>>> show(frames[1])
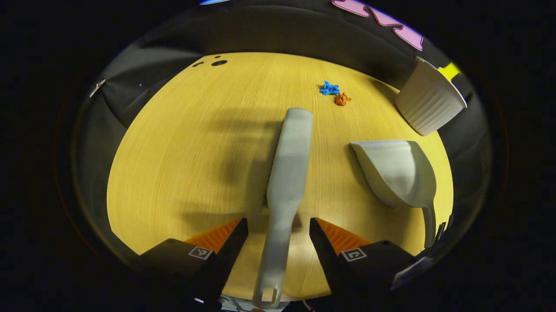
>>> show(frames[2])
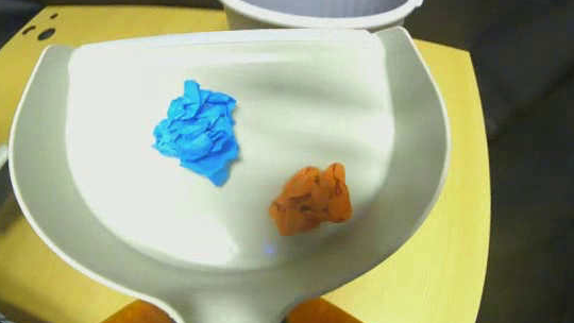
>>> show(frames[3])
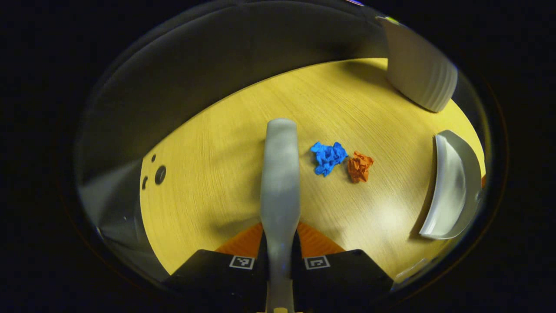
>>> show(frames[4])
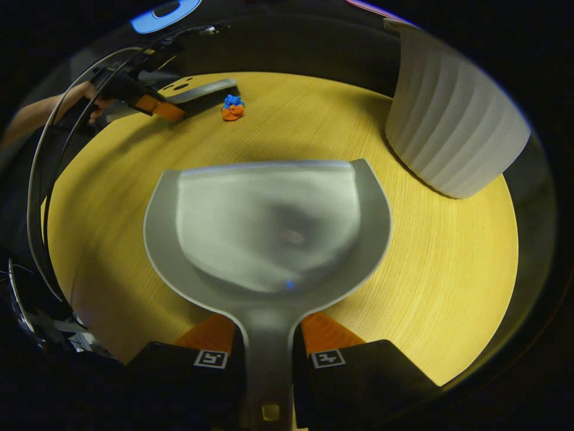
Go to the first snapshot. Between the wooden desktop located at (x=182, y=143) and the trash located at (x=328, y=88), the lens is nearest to the wooden desktop.
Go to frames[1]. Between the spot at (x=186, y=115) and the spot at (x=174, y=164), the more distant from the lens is the spot at (x=186, y=115).
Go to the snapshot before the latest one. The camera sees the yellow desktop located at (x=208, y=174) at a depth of 212 mm.
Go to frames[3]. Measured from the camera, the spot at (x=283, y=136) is 141 mm away.
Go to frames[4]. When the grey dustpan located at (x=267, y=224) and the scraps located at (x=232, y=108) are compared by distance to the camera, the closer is the grey dustpan.
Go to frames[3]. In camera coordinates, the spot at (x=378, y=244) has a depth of 112 mm.
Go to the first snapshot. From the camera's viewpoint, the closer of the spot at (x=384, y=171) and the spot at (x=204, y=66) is the spot at (x=384, y=171).
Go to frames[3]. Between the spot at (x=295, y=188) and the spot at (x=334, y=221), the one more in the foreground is the spot at (x=295, y=188).
